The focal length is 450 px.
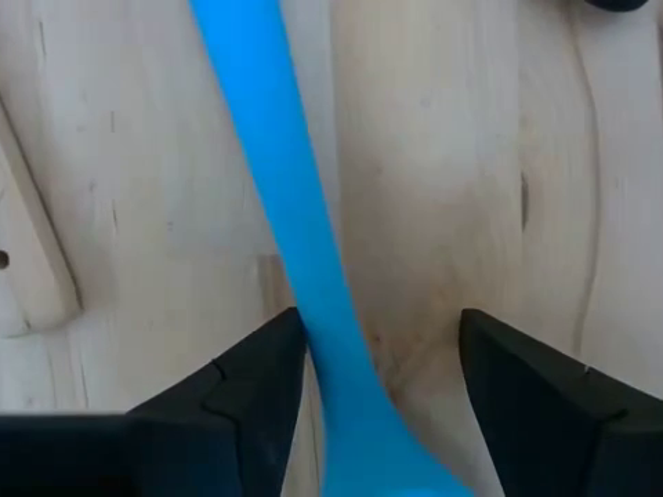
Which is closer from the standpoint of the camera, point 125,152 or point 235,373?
point 235,373

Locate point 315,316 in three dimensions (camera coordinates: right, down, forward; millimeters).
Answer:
(-4, 16, 103)

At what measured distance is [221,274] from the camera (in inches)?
4.27

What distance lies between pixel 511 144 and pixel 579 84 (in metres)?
0.021

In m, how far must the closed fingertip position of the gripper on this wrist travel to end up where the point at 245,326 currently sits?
0.034

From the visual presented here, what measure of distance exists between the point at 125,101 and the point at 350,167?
5.5 centimetres

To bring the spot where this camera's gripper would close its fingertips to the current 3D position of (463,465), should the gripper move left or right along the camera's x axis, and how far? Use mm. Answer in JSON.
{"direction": "right", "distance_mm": 20}

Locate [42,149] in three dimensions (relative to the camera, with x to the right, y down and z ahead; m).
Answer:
(-0.068, -0.023, 0.107)

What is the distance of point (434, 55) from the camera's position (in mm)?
103

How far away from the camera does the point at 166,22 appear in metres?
0.103

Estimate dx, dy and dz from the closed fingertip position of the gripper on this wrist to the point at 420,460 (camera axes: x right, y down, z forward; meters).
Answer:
(0.009, 0.033, 0.000)

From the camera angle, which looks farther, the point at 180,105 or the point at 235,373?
the point at 180,105

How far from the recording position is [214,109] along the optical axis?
10.5 centimetres

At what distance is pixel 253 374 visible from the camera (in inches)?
2.76

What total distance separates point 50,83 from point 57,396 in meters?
0.075

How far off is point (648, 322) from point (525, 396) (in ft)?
0.193

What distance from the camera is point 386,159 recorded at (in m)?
0.105

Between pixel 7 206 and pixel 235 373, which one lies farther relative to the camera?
pixel 7 206

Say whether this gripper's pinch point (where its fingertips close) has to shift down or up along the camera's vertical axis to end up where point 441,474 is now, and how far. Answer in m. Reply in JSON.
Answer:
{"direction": "down", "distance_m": 0.037}

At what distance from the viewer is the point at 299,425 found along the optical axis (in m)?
0.112

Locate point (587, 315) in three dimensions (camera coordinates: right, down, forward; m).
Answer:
(0.062, 0.016, 0.107)

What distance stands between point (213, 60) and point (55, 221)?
54 millimetres

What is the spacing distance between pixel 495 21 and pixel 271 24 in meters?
0.051

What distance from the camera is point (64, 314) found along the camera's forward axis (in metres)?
0.107

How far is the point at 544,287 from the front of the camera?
0.107 metres
